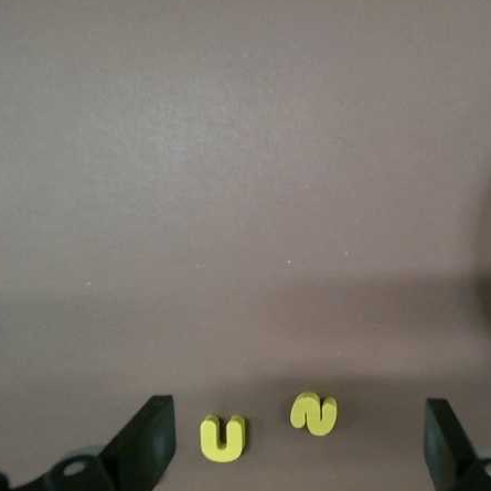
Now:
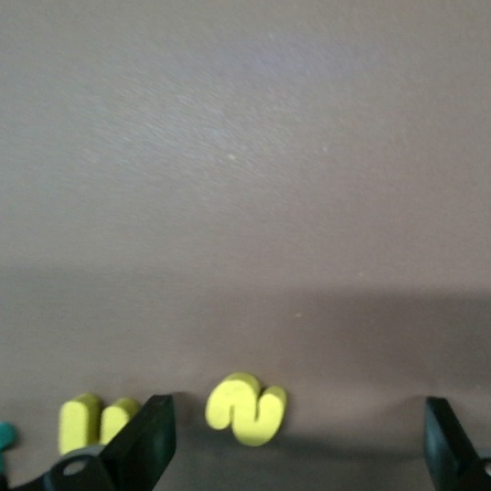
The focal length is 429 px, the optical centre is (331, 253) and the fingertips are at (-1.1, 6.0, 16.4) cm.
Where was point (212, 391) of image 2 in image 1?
[292, 404]
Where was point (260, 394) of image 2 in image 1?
[321, 403]
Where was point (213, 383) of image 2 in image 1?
[291, 399]
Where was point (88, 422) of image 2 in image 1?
[217, 433]
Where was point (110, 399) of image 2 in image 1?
[226, 417]
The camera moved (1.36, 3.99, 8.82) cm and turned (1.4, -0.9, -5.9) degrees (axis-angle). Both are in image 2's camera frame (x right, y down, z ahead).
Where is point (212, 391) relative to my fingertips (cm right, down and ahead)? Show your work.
Match in image 1: (292, 404)
Lens distortion: small
Without the rotation = (292, 404) rotated by (-1.4, 0.9, 5.9) degrees = (283, 411)
Parallax in x = 283 - 212 = 71 px
Pixels from centre = 283 - 331 = -48 px
Depth = (focal length * move right - pixels from centre * move ahead) / parallax = (429 * 1.36 - (-48) * 8.82) / 71 = (583.44 - (-423.36)) / 71 = 1006.8 / 71 = 14.2 cm
Right of the camera = (x - centre x) * depth / focal length = (212 - 331) * 14.2 / 429 = -3.9 cm
Down from the camera = (y - centre y) * depth / focal length = (391 - 253) * 14.2 / 429 = 4.6 cm
From the fingertips = (right, down, depth) - fingertips = (-3.9, 4.6, 14.2) - (-1.1, 6.0, 16.4) = (-2.8, -1.4, -2.2) cm
Between the fingers? maybe
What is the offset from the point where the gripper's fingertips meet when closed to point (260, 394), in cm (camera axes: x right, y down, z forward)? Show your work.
Match in image 1: (321, 403)
Lens distortion: small
Without the rotation = (321, 403) rotated by (-1.4, 0.9, 5.9) degrees = (312, 413)
Parallax in x = 312 - 260 = 52 px
Pixels from centre = 312 - 331 = -19 px
Depth = (focal length * move right - pixels from centre * move ahead) / parallax = (429 * 1.36 - (-19) * 8.82) / 52 = (583.44 - (-167.58)) / 52 = 751.02 / 52 = 14.4 cm
Right of the camera = (x - centre x) * depth / focal length = (260 - 331) * 14.4 / 429 = -2.4 cm
Down from the camera = (y - centre y) * depth / focal length = (394 - 253) * 14.4 / 429 = 4.7 cm
From the fingertips = (right, down, depth) - fingertips = (-2.4, 4.7, 14.4) - (-1.1, 6.0, 16.4) = (-1.3, -1.3, -2.0) cm
Between the fingers? maybe
